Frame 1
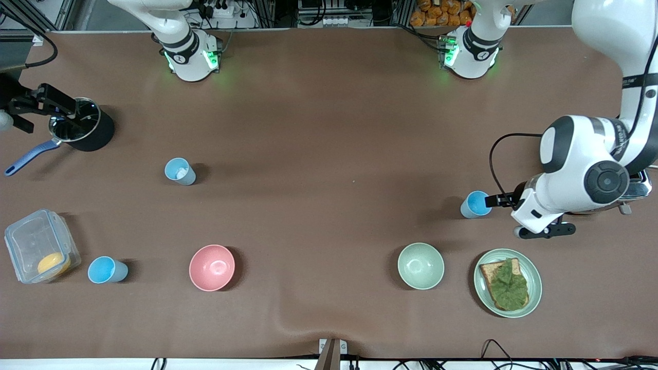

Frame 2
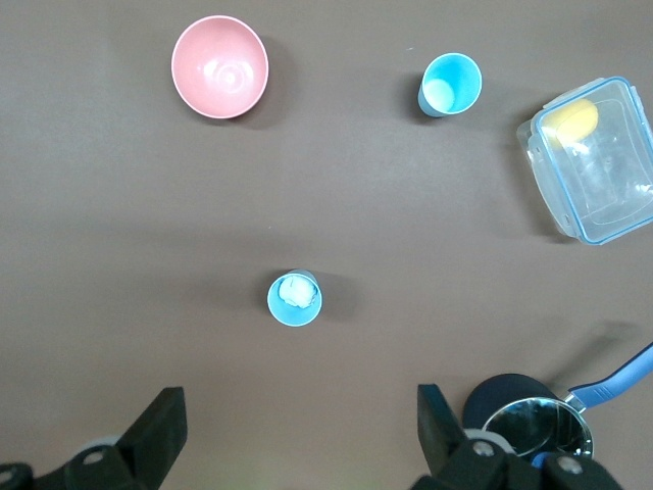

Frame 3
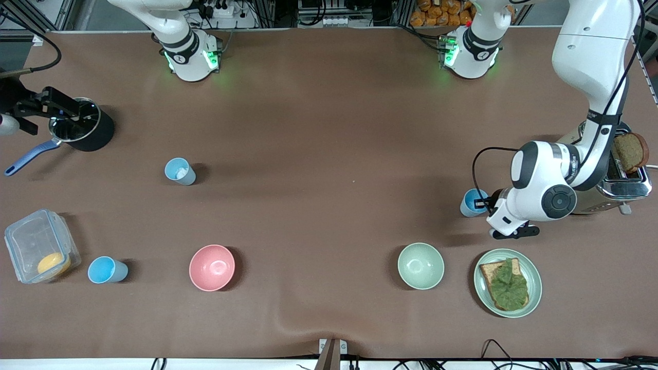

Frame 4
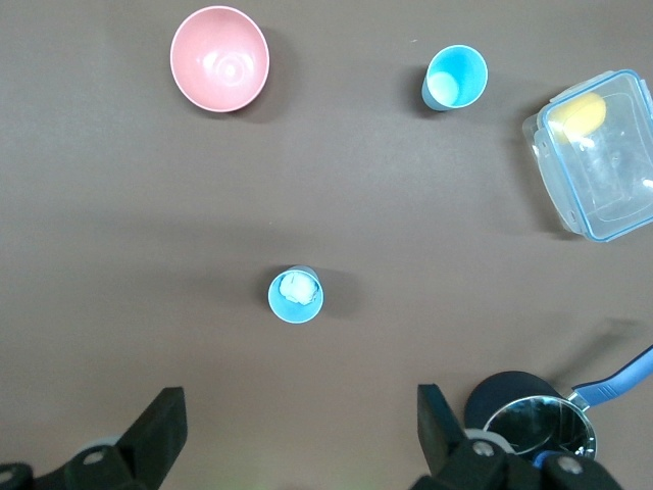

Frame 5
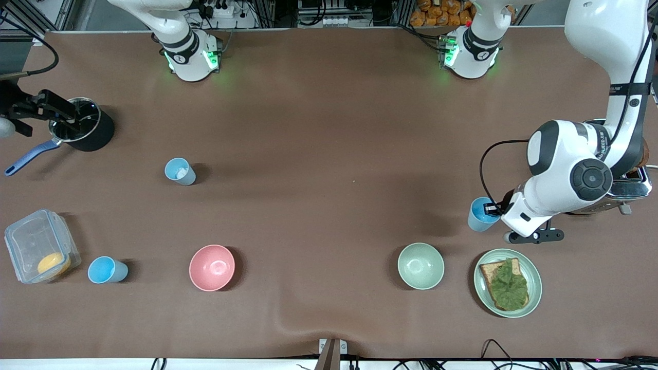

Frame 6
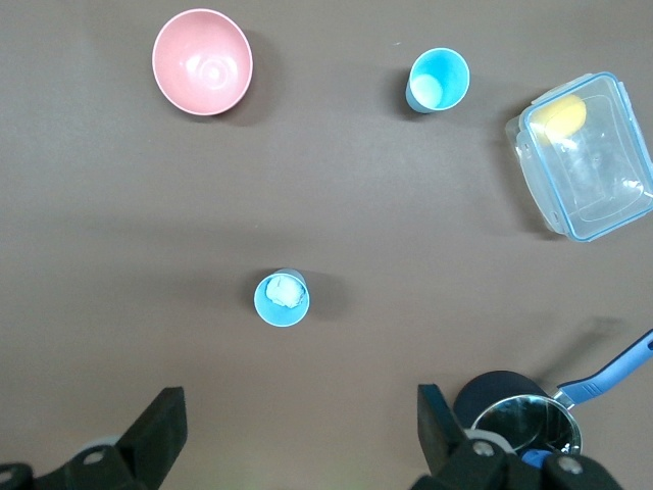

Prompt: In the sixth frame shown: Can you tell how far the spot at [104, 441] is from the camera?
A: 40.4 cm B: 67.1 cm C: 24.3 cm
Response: B

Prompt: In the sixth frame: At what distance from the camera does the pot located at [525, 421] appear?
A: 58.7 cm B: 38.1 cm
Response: A

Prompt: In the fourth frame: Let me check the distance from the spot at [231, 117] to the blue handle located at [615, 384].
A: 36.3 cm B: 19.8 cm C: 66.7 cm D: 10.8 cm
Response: C

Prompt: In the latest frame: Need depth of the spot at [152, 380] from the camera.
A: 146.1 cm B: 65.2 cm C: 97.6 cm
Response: B

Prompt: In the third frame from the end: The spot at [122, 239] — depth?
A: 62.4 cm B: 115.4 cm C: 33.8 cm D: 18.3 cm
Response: A

